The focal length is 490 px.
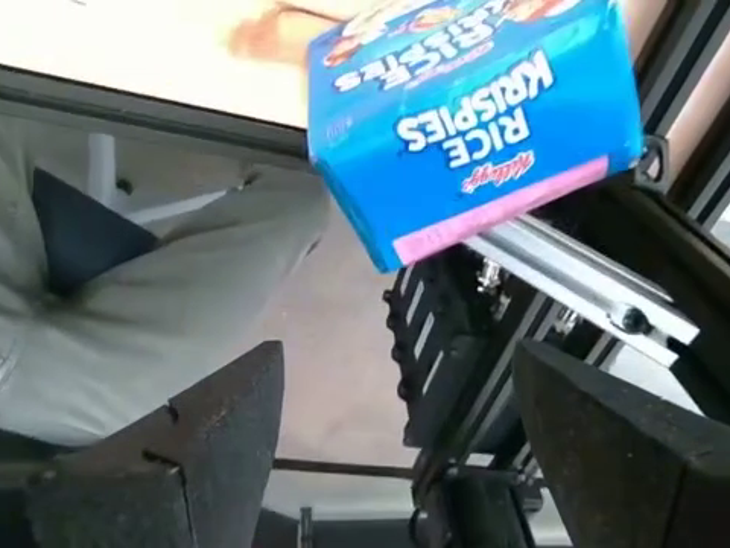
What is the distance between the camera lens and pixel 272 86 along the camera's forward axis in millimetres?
218

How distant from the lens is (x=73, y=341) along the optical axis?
22.02 inches

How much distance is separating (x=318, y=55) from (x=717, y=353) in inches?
6.81

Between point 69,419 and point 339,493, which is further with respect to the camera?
point 339,493

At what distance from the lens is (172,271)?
1.851 feet

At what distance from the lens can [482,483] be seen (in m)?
0.370

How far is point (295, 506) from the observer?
2089 mm

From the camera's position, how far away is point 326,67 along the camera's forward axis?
0.534ft

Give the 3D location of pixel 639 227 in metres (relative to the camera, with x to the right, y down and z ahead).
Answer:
(0.116, -0.020, 0.210)

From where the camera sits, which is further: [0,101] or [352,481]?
[352,481]

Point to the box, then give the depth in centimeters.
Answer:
(472, 113), 10.4 centimeters

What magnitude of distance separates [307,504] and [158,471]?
7.404ft

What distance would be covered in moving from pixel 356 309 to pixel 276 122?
1199 millimetres

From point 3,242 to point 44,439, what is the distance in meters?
0.252

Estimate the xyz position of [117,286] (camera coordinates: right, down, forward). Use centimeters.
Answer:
(-28.9, 1.5, 57.0)

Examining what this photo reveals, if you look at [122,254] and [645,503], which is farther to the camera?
[122,254]

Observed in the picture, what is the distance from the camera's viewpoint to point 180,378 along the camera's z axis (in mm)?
603

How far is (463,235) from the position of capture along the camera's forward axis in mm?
122
